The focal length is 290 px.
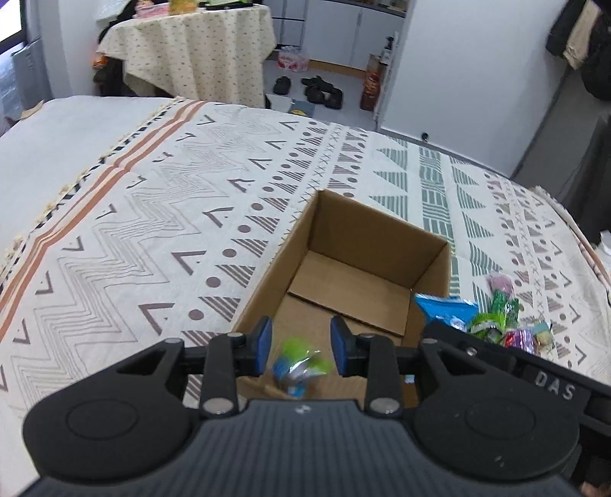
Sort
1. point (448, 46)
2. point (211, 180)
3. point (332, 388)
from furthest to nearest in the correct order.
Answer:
point (448, 46) → point (211, 180) → point (332, 388)

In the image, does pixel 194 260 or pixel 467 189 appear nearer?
pixel 194 260

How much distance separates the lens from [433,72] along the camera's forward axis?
1.150 metres

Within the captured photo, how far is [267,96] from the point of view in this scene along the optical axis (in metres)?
1.732

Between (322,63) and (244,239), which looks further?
(322,63)

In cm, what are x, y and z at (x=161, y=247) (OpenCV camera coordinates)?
(-18.7, -0.9, 34.7)

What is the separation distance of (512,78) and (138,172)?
1725 millimetres

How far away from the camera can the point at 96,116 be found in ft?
1.930

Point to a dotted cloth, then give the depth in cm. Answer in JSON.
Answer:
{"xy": [199, 50], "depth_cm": 63.3}

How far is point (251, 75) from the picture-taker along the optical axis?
0.800 meters

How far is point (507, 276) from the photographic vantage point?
1.267 feet

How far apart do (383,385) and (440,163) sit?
0.637 meters

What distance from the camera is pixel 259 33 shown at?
708 mm

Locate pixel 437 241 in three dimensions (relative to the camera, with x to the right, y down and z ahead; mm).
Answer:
(142, -14, 275)

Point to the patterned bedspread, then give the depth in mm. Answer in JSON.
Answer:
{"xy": [152, 213], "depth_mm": 387}

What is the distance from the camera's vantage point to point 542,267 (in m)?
0.407

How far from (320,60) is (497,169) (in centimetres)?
189.7

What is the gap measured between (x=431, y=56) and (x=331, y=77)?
128.1cm

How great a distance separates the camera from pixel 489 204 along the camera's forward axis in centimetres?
50.5

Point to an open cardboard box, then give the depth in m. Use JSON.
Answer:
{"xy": [374, 237], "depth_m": 0.308}
